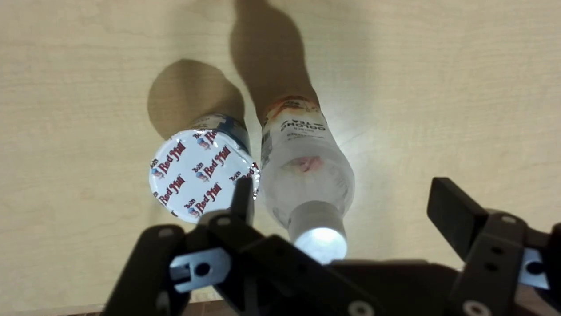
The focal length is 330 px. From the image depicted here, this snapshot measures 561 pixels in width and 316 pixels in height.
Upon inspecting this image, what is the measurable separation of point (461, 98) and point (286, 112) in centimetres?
20.8

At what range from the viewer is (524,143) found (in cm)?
38.6

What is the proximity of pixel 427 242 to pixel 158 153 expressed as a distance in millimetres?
366

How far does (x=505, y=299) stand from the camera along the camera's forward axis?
72 mm

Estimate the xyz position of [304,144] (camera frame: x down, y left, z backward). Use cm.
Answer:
(-0.9, -1.6, -21.8)

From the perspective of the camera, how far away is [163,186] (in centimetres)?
29.1

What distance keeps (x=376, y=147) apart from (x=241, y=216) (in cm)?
28.7

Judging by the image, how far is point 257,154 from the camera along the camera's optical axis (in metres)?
0.374

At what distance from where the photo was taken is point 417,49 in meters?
0.335

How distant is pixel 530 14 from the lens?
0.325 m

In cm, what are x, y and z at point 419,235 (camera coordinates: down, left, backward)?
(10.4, -18.6, -43.7)

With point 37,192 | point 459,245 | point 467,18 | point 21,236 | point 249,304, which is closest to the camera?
point 249,304

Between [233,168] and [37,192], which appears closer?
[233,168]

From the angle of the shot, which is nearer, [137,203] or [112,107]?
[112,107]

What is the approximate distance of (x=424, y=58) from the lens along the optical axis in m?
0.339

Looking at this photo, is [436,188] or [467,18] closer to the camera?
[436,188]

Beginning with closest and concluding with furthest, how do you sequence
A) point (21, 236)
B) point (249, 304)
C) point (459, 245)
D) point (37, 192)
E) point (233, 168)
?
point (249, 304) < point (459, 245) < point (233, 168) < point (37, 192) < point (21, 236)

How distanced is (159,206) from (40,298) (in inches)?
9.18

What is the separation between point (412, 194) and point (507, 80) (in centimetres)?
16.2

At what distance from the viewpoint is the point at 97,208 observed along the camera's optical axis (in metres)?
0.393

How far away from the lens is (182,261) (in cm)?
10.8

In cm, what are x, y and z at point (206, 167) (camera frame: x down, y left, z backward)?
(0.8, 6.4, -28.4)

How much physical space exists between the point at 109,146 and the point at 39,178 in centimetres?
9.4
